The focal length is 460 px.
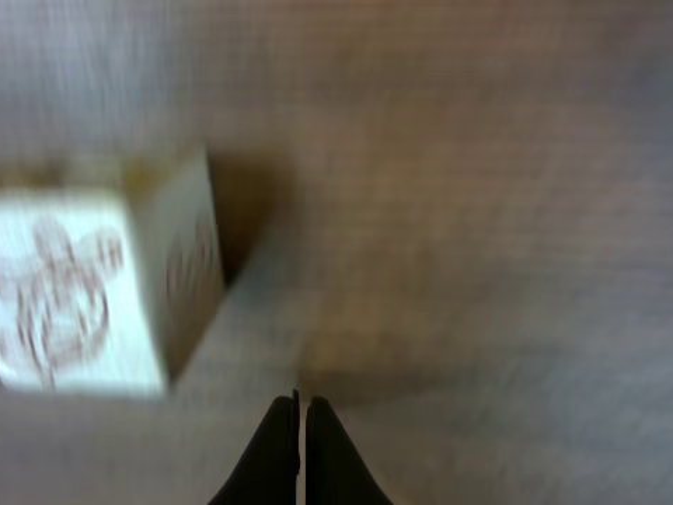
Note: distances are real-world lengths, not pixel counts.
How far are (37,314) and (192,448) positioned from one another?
0.209ft

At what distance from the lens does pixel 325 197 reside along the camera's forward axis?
8.2 cm

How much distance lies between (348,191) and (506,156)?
2.7 centimetres

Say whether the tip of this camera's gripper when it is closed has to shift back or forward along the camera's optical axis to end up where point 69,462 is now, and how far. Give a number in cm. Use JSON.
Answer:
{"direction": "forward", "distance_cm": 2.2}

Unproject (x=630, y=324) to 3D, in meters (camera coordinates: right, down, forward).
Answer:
(0.054, 0.013, 0.088)

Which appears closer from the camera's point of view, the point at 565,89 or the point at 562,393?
the point at 565,89

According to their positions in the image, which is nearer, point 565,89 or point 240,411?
point 565,89

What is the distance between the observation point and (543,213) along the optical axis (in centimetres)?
8.0

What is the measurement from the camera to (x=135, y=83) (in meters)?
0.076

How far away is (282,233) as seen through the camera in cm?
8.5

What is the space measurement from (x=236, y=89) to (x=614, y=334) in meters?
0.082

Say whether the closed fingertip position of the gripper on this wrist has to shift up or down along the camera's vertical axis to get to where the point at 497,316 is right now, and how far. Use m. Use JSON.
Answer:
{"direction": "up", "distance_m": 0.022}

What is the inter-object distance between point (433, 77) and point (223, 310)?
0.059m

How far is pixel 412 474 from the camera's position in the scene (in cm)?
10.8

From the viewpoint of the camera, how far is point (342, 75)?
7.3 centimetres

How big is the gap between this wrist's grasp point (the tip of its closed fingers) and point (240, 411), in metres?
0.018

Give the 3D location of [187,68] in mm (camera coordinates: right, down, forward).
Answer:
(-25, -31, 74)

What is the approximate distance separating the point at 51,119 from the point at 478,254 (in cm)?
8.2

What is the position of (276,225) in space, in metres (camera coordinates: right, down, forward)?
(-0.011, -0.005, 0.085)

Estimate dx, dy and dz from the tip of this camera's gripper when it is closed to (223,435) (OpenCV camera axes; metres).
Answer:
(-0.020, 0.010, 0.013)

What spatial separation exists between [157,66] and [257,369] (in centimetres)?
6.3

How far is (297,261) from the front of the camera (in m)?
0.087

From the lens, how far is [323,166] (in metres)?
0.079

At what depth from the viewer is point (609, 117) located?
7.3 centimetres

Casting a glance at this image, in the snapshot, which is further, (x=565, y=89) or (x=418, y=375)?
(x=418, y=375)
